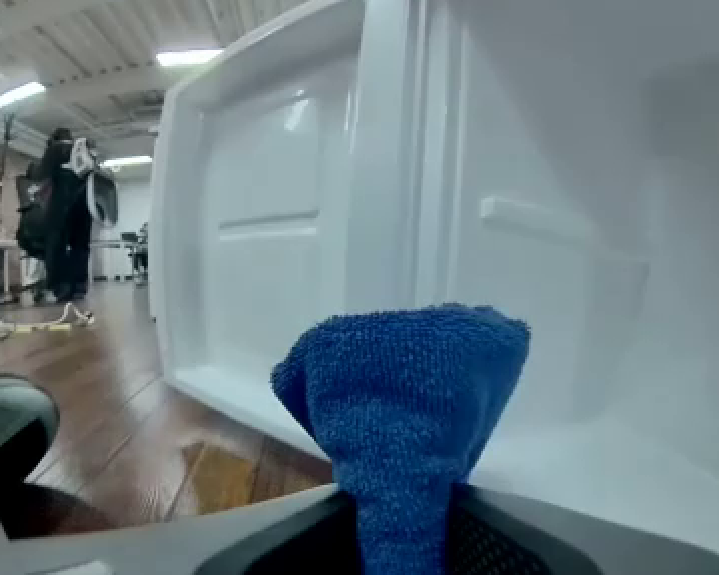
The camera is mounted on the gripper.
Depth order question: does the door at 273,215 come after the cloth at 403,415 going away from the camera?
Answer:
Yes
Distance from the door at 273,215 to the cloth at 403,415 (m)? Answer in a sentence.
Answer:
The cloth at 403,415 and the door at 273,215 are 0.223m apart.
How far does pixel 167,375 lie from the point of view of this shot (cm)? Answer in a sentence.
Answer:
The distance from the camera to pixel 167,375 is 32.2cm.
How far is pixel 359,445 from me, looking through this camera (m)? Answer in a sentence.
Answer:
The distance from the camera to pixel 359,445 is 0.080m.
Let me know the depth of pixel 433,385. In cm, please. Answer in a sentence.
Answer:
In camera coordinates, pixel 433,385 has a depth of 8.0cm.
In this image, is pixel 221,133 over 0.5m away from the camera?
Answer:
No
